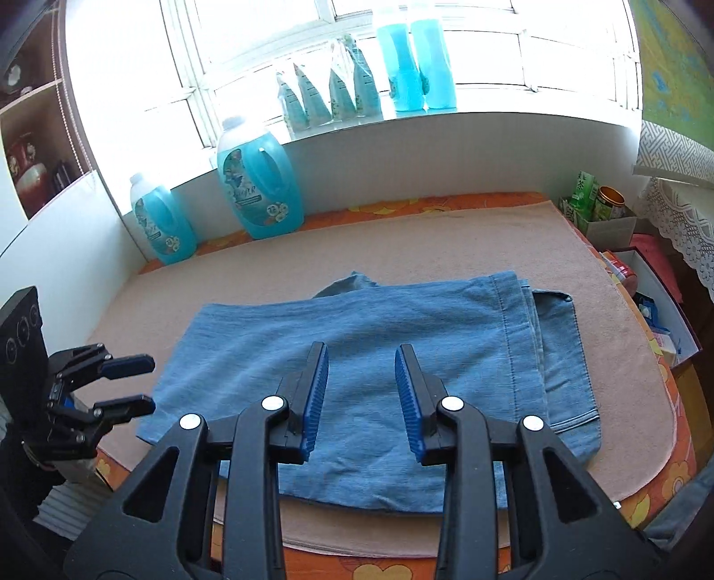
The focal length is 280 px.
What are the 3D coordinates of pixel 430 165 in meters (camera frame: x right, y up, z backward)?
(0.147, 0.240, -0.514)

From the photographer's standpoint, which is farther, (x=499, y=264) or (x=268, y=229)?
(x=268, y=229)

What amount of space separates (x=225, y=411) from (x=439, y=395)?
253 mm

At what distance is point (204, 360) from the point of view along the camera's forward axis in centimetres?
30.4

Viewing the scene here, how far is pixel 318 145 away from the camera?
0.504 meters

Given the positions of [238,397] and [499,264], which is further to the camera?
[499,264]

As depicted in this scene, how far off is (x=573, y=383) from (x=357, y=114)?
665 millimetres

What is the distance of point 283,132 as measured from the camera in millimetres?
654

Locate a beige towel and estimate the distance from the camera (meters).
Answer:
(446, 241), 0.429 meters

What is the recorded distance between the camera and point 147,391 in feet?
0.997

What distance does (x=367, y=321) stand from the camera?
11.11 inches

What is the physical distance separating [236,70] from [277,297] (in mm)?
1144

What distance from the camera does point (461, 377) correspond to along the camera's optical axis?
0.221 meters

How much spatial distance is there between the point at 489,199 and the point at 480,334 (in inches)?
14.97

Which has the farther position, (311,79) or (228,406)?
(311,79)

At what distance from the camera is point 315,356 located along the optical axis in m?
0.105

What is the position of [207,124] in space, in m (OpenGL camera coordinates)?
(-0.752, 0.789, -1.051)

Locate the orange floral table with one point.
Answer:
(660,495)

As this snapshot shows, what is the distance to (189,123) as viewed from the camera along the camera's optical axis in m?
0.997
